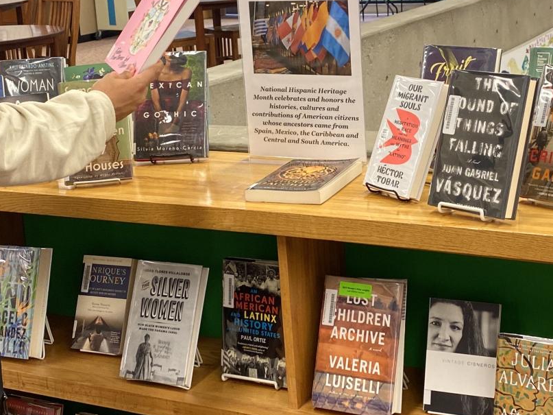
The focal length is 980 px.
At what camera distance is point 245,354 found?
203 cm

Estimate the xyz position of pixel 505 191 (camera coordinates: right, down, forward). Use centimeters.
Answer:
(37, -3, 159)

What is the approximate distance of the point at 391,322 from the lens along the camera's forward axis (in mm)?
1861

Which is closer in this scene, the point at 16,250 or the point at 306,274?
the point at 306,274

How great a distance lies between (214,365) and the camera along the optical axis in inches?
83.3

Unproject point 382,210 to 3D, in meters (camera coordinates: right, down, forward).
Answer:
(0.19, 0.01, 1.70)

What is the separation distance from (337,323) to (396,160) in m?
0.35

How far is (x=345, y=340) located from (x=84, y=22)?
11.5 meters

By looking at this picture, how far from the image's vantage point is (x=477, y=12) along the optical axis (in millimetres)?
4941

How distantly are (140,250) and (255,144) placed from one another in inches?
17.8

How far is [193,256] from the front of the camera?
7.38ft

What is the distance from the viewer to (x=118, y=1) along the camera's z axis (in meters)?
12.7

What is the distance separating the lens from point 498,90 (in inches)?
63.6

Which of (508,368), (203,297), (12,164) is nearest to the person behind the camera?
(12,164)

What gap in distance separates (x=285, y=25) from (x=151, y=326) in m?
0.69

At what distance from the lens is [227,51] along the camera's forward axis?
8.82m

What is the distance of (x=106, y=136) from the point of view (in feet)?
5.06

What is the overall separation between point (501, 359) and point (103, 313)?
3.04 feet

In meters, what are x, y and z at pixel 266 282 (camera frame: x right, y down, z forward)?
(-0.02, 0.15, 1.99)

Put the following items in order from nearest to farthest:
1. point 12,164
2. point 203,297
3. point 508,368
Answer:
point 12,164 → point 508,368 → point 203,297

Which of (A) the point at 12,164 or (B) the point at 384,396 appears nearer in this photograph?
(A) the point at 12,164

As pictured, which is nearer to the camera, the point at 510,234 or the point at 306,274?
the point at 510,234

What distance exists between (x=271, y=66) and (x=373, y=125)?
92.1 inches
